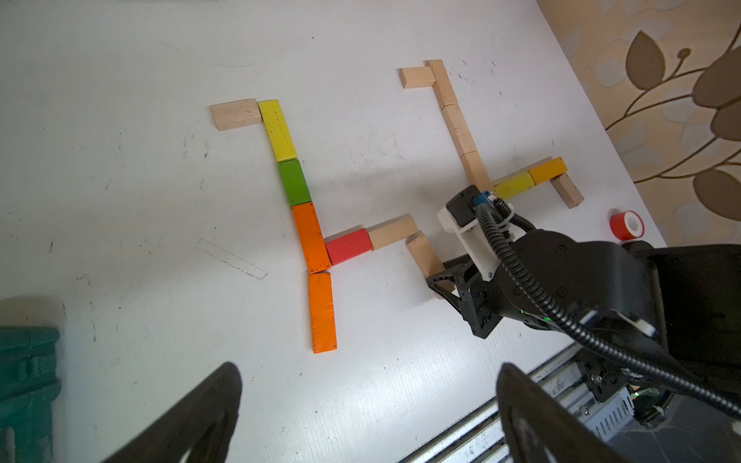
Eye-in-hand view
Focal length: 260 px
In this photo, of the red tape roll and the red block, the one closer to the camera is the red block.
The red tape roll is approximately six centimetres in width.
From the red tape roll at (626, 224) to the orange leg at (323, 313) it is fifty-seven centimetres.
